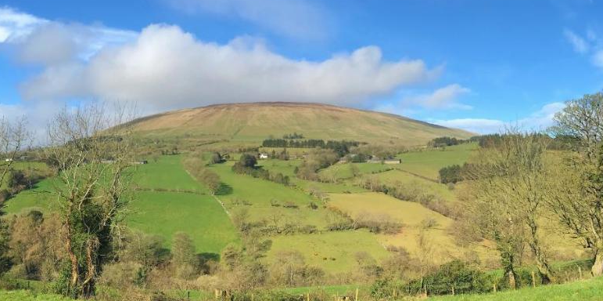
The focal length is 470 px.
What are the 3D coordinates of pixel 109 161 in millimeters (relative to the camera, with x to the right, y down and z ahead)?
(-12276, 666, 30089)

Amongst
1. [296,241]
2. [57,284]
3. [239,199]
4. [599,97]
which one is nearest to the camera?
[57,284]

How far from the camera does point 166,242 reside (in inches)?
1973

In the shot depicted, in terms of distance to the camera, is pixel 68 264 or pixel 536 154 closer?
pixel 68 264

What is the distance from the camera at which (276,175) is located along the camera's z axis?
7916 cm

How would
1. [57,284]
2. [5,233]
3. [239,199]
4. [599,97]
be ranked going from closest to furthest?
1. [57,284]
2. [599,97]
3. [5,233]
4. [239,199]

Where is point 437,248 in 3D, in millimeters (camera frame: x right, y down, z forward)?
(13734, 9890, 47071)

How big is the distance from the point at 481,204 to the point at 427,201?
32819mm

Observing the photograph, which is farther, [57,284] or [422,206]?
[422,206]

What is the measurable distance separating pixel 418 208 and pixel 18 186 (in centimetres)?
5012

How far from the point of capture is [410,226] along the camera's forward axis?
57.9m

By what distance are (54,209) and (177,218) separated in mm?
28875

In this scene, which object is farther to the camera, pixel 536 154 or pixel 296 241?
pixel 296 241

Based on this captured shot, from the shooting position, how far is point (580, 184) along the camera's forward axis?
99.2 ft

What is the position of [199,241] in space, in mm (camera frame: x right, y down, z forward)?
(-11351, 9997, 52135)

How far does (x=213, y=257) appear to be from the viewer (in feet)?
162

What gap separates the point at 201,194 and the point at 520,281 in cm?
4670

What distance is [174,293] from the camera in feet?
85.8

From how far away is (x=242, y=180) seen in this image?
7632cm

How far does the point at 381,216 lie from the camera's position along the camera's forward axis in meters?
59.9

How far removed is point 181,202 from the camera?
62316mm

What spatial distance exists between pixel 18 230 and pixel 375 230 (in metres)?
38.2

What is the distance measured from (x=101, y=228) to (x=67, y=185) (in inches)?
123
